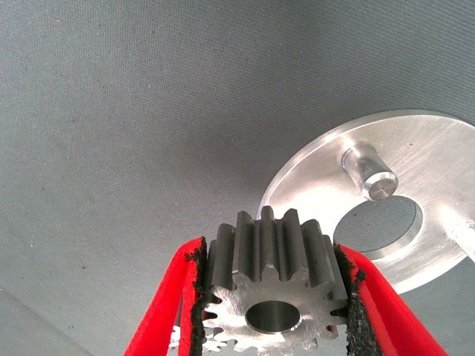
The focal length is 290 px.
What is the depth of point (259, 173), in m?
0.144
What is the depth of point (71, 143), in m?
0.128
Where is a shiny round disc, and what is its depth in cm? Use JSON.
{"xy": [426, 146], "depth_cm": 13.2}
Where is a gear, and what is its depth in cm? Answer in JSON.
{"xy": [272, 276], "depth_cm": 7.2}
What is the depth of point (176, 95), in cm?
12.0
